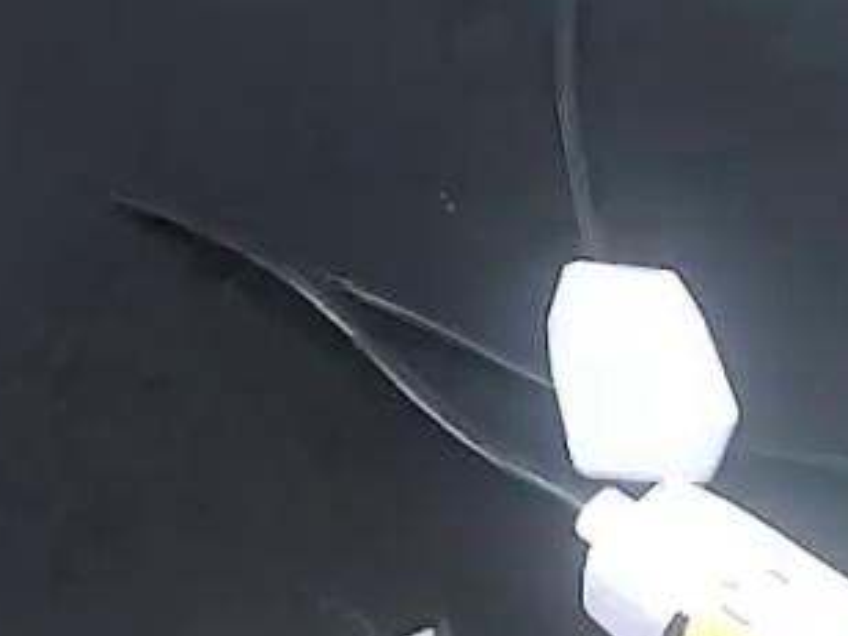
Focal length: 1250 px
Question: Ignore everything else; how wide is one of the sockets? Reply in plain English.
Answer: I'd estimate 34 mm.

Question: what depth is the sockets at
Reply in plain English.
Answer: 235 mm.

